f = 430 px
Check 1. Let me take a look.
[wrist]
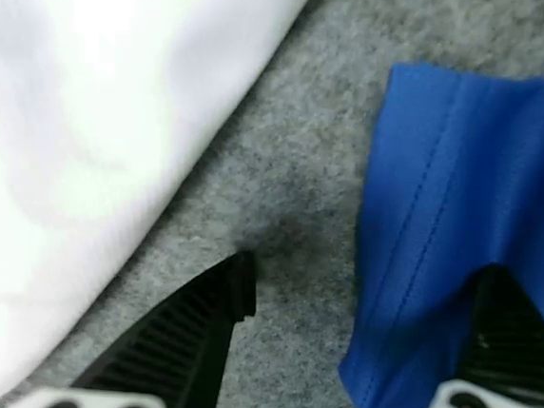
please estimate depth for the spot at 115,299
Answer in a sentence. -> The camera is separated from the spot at 115,299 by 12.6 centimetres.
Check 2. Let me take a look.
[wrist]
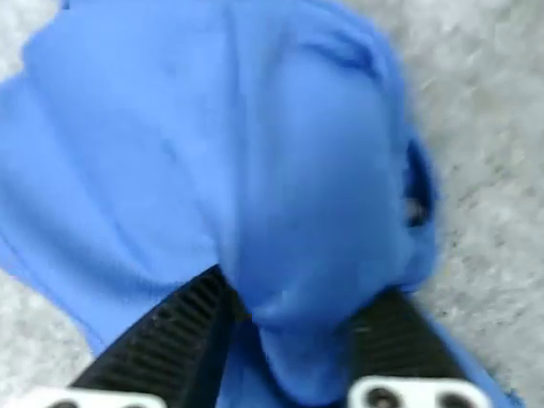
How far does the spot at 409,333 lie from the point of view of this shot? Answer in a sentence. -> From the viewpoint of this photo, the spot at 409,333 is 9.5 centimetres away.
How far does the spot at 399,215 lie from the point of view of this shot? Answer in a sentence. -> From the lens, the spot at 399,215 is about 10.3 centimetres away.
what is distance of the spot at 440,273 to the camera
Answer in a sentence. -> The spot at 440,273 appears at a camera distance of 12.5 centimetres.
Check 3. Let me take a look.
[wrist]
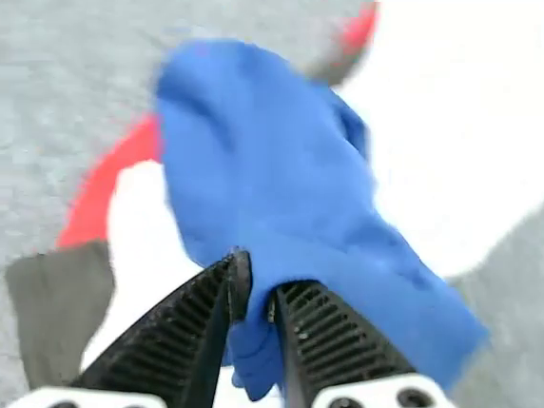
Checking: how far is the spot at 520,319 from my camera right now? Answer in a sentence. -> In camera coordinates, the spot at 520,319 has a depth of 26.7 centimetres.
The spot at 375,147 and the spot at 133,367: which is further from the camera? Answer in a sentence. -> Depth comparison of the spot at 375,147 and the spot at 133,367: the farther is the spot at 375,147.
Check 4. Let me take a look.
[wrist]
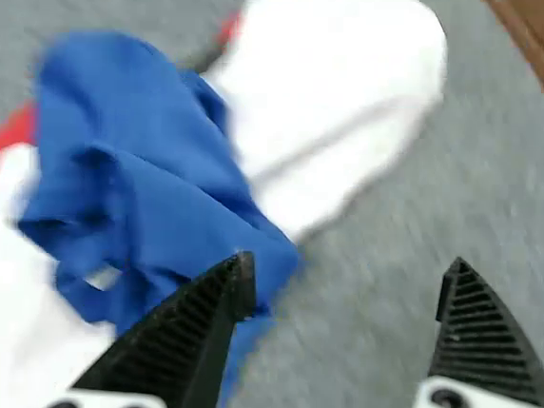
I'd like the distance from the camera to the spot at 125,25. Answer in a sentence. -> The picture puts the spot at 125,25 at a depth of 30.9 centimetres.
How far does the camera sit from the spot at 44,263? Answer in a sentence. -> The depth of the spot at 44,263 is 27.3 centimetres.
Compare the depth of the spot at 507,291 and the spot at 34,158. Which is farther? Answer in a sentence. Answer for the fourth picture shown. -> Of the spot at 507,291 and the spot at 34,158, the more distant from the viewpoint is the spot at 507,291.
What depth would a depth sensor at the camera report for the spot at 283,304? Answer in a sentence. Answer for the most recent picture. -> The spot at 283,304 appears at a camera distance of 29.2 centimetres.
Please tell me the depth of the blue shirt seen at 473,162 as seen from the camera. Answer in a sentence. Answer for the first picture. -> The z-distance from the camera to the blue shirt seen at 473,162 is 10.1 centimetres.
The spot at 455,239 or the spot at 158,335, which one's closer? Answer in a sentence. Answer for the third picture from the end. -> Of the spot at 158,335 and the spot at 455,239, nearest the camera position is the spot at 158,335.
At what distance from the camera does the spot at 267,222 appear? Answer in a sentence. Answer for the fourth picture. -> From where the picture was taken, the spot at 267,222 is about 28.7 centimetres away.
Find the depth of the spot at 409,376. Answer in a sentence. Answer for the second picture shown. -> Looking through the camera, the spot at 409,376 is about 8.3 centimetres away.
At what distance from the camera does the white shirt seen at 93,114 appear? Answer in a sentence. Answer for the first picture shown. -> By my estimate, the white shirt seen at 93,114 is 9.6 centimetres from the camera.
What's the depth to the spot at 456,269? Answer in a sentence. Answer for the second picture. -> The camera depth at the spot at 456,269 is 12.4 centimetres.
